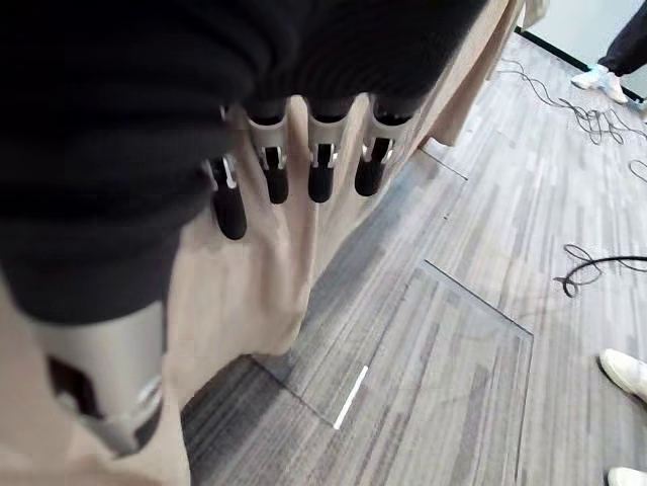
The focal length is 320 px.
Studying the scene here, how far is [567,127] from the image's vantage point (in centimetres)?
147.1

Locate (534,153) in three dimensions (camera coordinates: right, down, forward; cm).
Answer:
(86.3, -42.6, 125.2)

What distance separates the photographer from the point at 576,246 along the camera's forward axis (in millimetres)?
989

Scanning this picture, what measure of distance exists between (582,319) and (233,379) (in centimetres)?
88.7

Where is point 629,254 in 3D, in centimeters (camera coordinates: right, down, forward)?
(102.8, -2.2, 103.1)

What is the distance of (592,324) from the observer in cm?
82.5

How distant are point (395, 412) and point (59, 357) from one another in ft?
1.959

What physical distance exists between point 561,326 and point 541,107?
49.06 inches

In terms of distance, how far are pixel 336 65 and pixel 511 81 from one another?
2.029m

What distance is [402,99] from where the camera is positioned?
0.088 m

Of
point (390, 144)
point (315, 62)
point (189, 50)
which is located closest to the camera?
point (189, 50)

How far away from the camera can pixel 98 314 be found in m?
0.061

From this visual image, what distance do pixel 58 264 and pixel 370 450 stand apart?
0.579 metres

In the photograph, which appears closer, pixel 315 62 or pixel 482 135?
pixel 315 62

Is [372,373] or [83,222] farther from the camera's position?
[372,373]

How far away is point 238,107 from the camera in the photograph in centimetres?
14.3

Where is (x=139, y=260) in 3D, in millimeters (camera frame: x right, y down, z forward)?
(-34, 0, 61)

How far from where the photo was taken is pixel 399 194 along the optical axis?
923mm

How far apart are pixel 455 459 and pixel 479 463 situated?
48mm

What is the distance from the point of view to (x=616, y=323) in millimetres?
849

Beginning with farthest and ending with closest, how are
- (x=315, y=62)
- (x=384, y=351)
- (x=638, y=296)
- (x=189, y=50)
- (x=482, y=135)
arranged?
(x=482, y=135), (x=638, y=296), (x=384, y=351), (x=315, y=62), (x=189, y=50)

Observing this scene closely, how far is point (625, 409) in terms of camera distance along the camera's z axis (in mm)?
705

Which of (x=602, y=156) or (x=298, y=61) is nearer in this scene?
(x=298, y=61)
